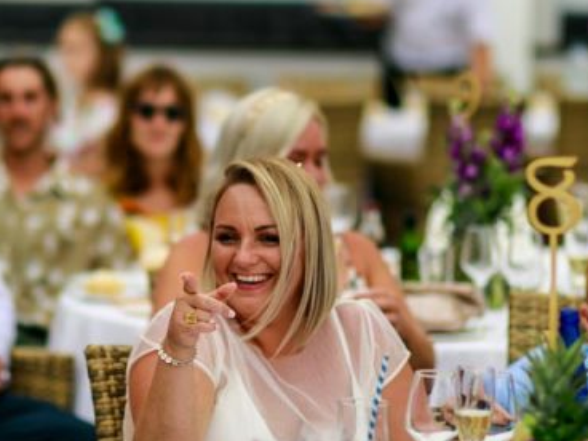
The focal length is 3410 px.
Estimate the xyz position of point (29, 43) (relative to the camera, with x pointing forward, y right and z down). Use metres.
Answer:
(20.41, -1.58, -1.06)

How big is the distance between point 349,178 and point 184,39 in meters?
4.63

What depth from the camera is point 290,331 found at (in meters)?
5.72

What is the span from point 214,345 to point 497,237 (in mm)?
3144

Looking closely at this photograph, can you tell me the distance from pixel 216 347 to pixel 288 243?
0.70 feet

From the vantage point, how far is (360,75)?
21.4 metres

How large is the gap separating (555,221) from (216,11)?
11.2m

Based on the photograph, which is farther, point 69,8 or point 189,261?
point 69,8

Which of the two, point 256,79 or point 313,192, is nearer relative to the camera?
point 313,192

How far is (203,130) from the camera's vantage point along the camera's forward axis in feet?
56.1

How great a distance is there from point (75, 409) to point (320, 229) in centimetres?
283

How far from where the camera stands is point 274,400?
5665 millimetres

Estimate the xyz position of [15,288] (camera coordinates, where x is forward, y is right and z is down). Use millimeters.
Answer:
(9774, -800, 195)

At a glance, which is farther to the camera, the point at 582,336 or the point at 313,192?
the point at 313,192

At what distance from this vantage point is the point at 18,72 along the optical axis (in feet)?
33.5

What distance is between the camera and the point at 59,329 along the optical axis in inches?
347

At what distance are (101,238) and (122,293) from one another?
971 millimetres

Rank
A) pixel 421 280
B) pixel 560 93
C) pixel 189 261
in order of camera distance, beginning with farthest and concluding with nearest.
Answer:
pixel 560 93
pixel 421 280
pixel 189 261

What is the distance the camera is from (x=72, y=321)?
339 inches

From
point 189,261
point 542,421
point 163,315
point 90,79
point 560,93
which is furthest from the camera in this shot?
point 560,93

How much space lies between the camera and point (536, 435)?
4.13 meters

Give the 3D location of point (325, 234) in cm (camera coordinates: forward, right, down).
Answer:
(578, 5, 2)

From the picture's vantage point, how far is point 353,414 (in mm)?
4470
